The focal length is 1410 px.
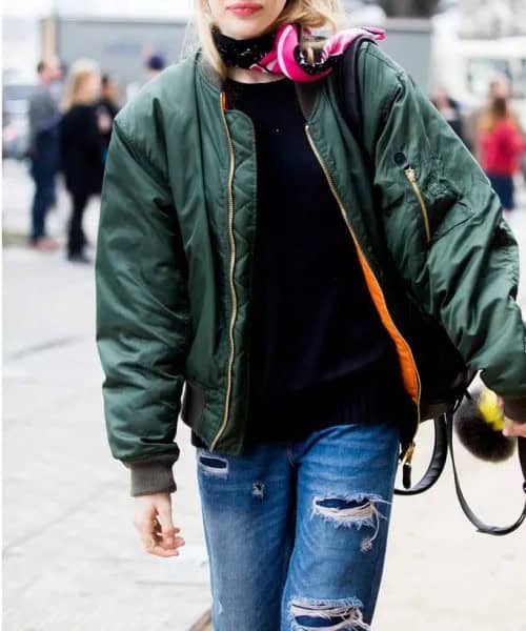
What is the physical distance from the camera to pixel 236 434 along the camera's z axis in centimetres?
270

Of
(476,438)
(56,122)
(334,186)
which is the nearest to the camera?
(334,186)

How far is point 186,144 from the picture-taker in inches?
106

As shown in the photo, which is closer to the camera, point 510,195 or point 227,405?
point 227,405

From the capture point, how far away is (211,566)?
290 centimetres

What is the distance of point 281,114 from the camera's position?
2.68 m

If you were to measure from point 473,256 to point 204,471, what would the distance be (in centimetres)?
69

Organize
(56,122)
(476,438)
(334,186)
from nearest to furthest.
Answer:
(334,186) < (476,438) < (56,122)

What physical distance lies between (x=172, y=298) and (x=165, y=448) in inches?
11.6

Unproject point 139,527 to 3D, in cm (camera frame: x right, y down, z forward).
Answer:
(-25, 43, 285)

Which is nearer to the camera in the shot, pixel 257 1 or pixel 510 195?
pixel 257 1

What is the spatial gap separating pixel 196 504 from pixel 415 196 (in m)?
3.15

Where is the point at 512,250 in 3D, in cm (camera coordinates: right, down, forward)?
(48, -12, 270)

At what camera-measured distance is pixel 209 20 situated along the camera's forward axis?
278 centimetres

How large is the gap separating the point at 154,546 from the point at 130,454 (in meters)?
0.23

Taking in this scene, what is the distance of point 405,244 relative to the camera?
2635 millimetres

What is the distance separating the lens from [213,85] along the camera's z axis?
8.89ft

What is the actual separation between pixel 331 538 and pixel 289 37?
956 mm

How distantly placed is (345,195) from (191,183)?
301mm

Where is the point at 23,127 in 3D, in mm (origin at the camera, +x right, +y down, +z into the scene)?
(-3804, -2985, 22406)

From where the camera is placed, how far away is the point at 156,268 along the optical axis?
108 inches

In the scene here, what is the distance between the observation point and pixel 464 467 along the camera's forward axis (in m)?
6.05

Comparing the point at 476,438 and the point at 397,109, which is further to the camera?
the point at 476,438
